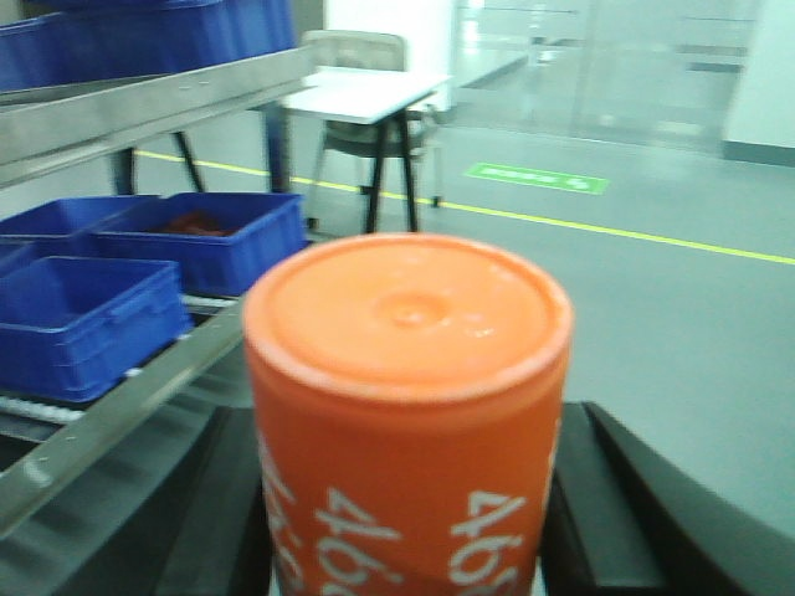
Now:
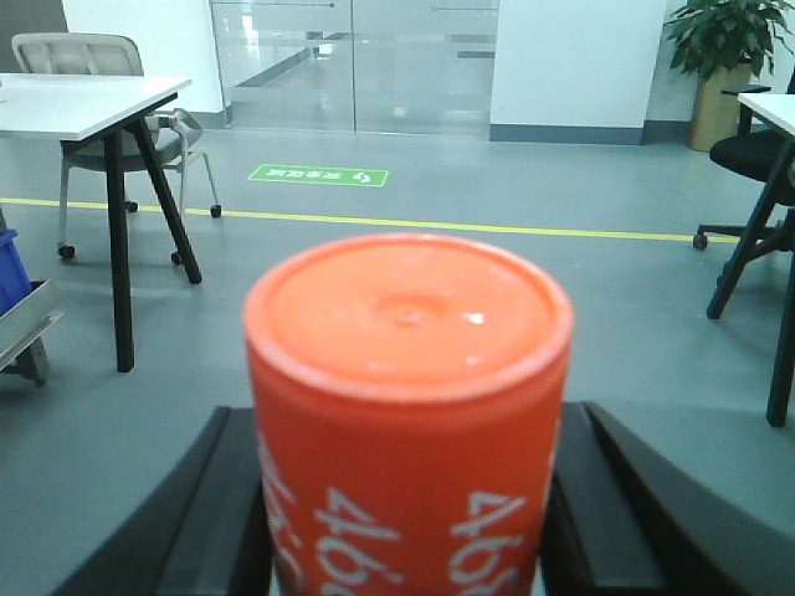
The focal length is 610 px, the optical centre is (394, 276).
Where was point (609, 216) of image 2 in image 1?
out of view
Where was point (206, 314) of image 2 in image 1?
hidden
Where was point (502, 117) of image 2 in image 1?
[741, 135]
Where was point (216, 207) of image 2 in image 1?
[436, 198]
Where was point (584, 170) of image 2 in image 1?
out of view
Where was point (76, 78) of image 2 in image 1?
[357, 74]
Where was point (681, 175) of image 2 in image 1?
out of view
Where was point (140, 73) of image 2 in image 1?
[406, 72]
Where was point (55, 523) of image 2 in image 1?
hidden
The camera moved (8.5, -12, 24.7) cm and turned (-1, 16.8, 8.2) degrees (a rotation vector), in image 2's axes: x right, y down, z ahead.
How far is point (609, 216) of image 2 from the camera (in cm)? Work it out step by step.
Same point in image 1: out of view, so can't triangulate
Depth by eye ≈ 294.2 cm
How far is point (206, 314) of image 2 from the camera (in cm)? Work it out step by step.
Same point in image 1: hidden, so can't triangulate
Depth by eye ≈ 214.1 cm
